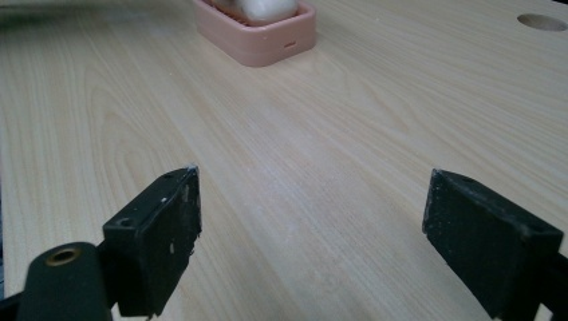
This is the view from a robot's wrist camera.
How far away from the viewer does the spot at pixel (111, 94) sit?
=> 9.4 in
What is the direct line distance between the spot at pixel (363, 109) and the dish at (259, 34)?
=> 4.3 in
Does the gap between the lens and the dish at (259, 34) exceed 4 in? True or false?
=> true
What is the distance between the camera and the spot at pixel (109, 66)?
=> 10.6 in
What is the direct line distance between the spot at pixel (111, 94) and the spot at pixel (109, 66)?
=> 1.9 in
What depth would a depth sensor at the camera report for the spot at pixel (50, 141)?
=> 8.0 in
